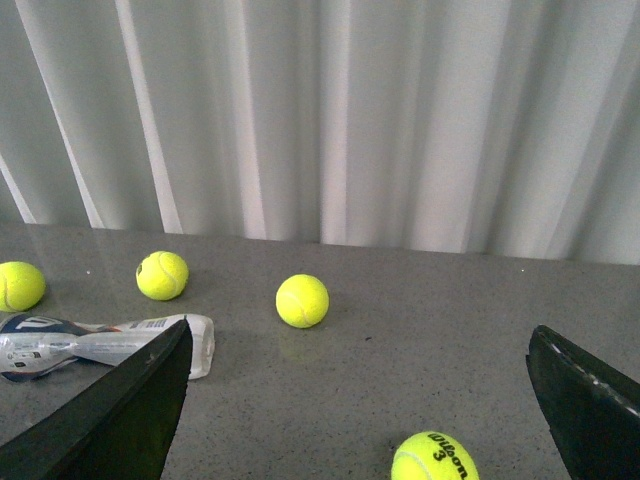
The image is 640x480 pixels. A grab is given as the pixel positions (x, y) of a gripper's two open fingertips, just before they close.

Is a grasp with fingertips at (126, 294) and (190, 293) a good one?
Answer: No

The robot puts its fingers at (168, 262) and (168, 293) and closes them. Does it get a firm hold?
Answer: Yes

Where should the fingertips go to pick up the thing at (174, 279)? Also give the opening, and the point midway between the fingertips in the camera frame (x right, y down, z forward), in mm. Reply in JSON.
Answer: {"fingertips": [[130, 279], [189, 280]], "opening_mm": 84, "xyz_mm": [-224, 49, 555]}

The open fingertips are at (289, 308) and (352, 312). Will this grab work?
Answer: No

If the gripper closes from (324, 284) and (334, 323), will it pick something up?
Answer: No

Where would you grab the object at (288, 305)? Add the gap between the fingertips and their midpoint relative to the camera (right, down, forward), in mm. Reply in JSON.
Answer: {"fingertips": [[272, 301], [333, 303]], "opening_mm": 79, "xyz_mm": [-23, 74, 513]}

